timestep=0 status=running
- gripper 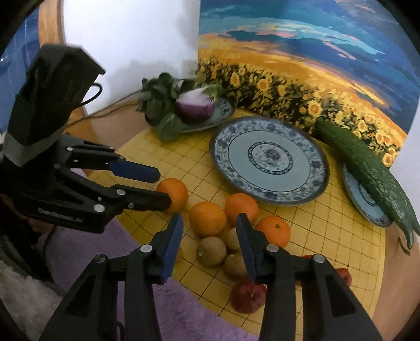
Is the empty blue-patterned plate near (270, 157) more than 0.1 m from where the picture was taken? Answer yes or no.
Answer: Yes
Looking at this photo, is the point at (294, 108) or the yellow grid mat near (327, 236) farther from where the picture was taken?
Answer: The point at (294, 108)
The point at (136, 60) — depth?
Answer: Roughly 0.319 m
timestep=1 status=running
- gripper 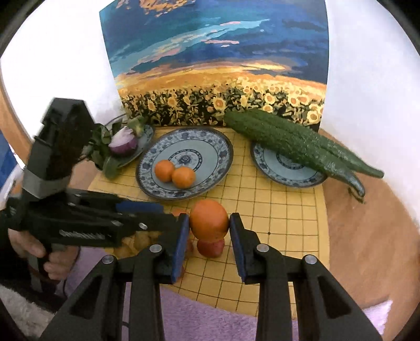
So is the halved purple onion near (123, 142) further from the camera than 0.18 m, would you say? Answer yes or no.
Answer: Yes
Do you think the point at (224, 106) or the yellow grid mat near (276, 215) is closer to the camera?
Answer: The yellow grid mat near (276, 215)
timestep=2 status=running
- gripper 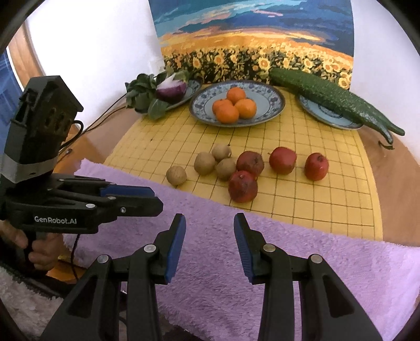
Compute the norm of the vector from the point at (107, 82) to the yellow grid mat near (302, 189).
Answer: Roughly 0.578 m
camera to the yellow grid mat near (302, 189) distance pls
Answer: Roughly 0.165 m
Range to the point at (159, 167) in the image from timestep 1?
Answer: Roughly 0.244 m
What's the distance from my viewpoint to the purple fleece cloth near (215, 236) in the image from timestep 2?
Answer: Roughly 0.148 m
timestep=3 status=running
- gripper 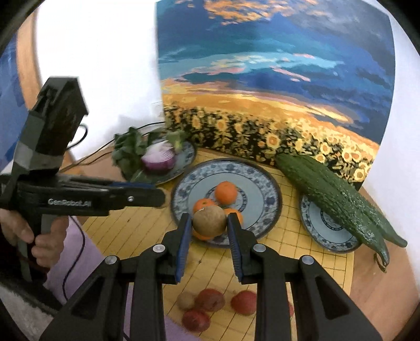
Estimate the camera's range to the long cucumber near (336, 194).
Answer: Roughly 0.182 m
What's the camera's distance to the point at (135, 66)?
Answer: Roughly 0.326 m
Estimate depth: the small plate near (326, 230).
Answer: Roughly 0.191 m
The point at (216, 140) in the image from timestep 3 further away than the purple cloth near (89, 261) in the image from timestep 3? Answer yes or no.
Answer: Yes
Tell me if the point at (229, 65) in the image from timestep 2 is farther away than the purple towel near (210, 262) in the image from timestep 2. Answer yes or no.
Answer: Yes
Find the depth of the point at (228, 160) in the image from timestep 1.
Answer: Roughly 0.254 m
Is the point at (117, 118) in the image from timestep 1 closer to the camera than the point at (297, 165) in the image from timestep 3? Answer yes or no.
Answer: No
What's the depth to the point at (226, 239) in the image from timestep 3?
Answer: Roughly 0.202 m
